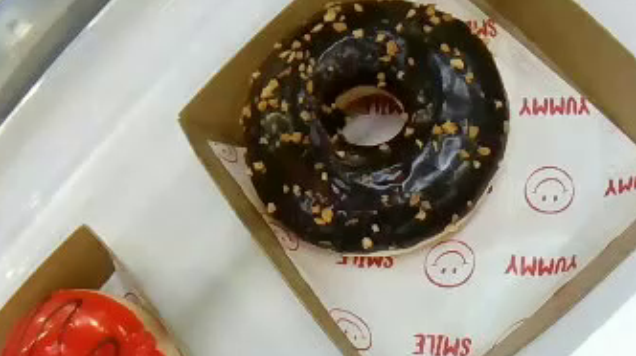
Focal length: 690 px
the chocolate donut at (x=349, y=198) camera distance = 22.1 centimetres
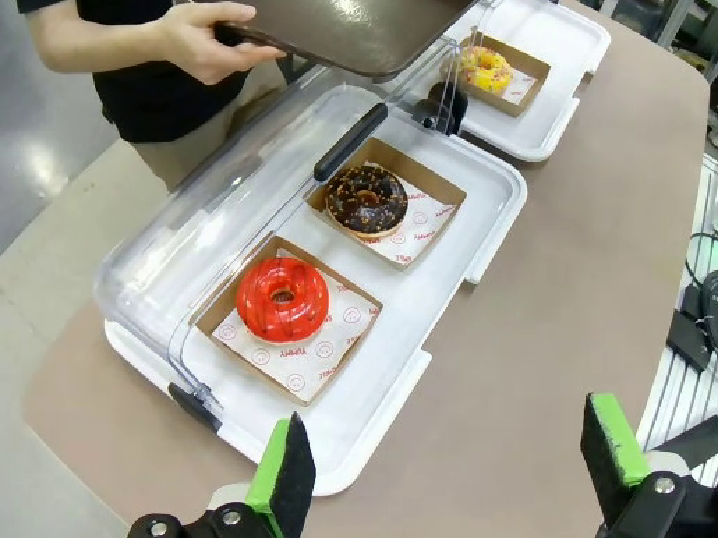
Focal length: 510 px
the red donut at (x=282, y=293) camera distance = 49.6 centimetres
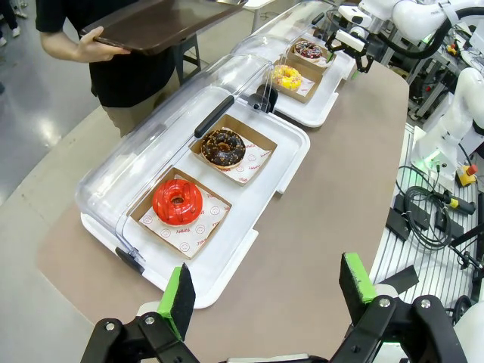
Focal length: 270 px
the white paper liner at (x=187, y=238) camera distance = 48.4 centimetres
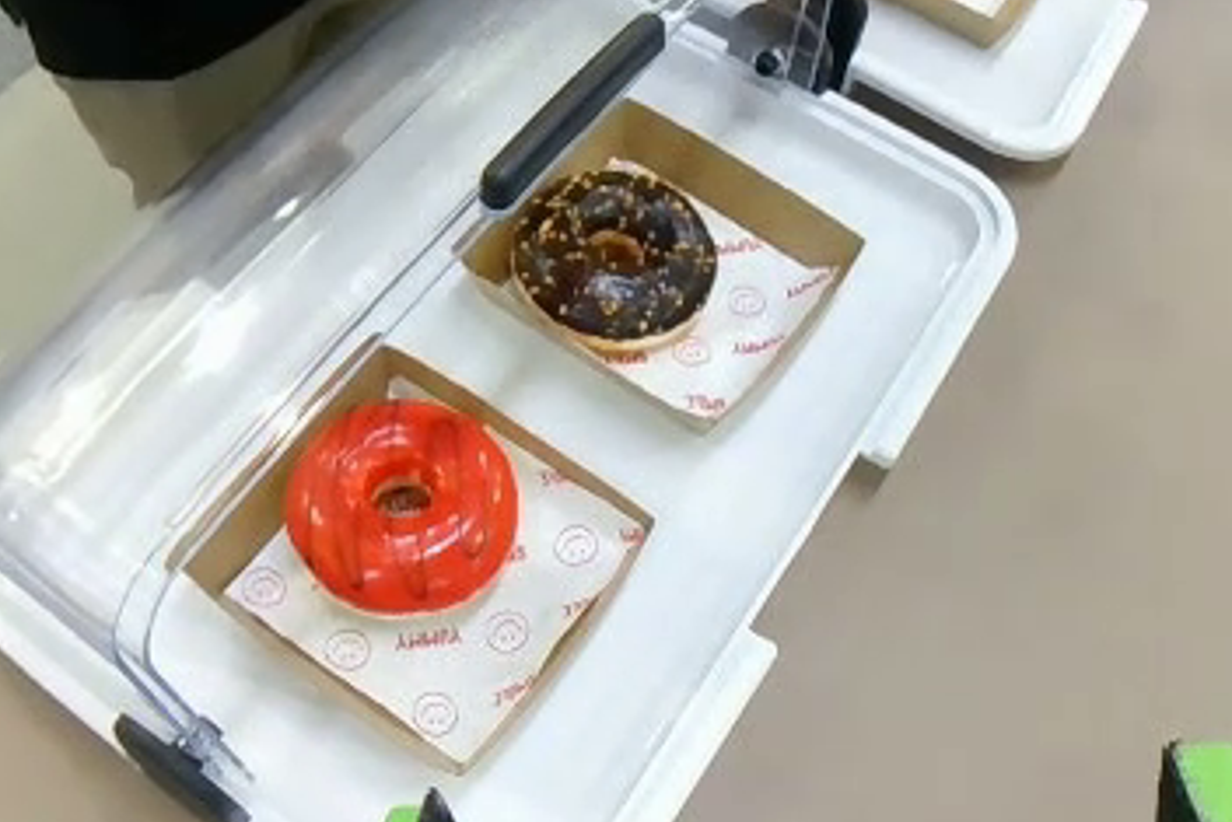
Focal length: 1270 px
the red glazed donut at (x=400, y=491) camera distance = 49.6 centimetres
